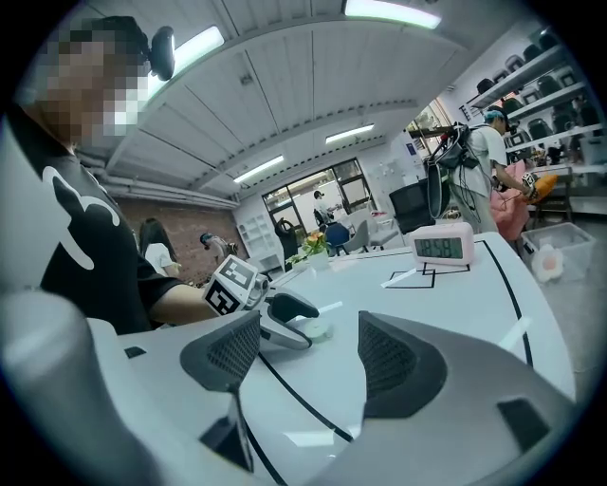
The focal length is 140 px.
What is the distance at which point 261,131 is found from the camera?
2150 millimetres

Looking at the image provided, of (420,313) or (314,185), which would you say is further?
(314,185)

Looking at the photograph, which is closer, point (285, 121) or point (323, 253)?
point (323, 253)

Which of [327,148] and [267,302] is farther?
[327,148]

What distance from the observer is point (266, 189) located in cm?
406.0

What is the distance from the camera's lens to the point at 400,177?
12.201 ft

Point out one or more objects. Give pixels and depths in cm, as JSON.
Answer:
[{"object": "puck", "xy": [318, 329], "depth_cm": 22.7}]

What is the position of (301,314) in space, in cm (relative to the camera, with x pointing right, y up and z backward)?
(-0.5, -14.9, -27.3)

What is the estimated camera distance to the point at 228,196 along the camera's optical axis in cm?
387.1

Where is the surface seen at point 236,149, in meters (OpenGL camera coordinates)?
(-1.293, 1.777, -2.334)

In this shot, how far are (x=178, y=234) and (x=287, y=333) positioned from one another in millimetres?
3031

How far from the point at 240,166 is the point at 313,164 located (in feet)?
7.010

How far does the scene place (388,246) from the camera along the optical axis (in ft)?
7.969

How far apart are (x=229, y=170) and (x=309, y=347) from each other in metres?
3.373

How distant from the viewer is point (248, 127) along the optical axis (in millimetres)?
1919

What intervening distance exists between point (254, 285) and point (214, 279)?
0.074 m

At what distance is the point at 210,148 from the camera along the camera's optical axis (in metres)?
1.949

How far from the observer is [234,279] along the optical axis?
20.9 centimetres
